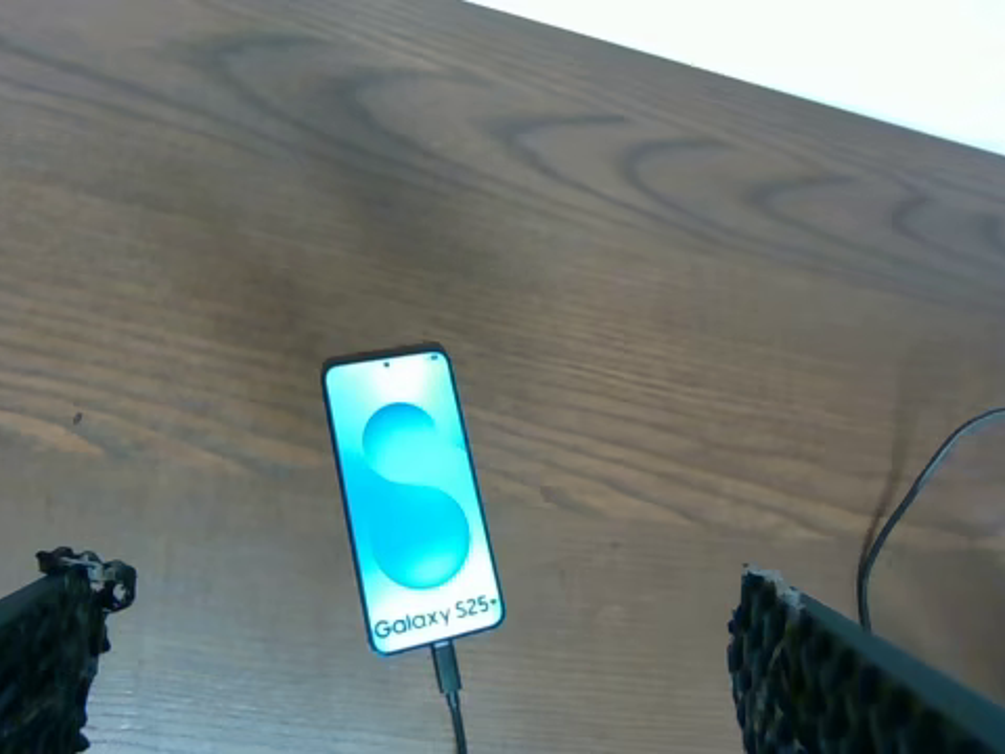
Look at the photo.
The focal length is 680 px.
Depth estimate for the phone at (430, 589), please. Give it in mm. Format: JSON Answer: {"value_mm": 364}
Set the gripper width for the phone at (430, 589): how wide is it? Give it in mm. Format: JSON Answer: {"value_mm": 74}
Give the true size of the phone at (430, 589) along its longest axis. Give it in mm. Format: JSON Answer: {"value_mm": 161}
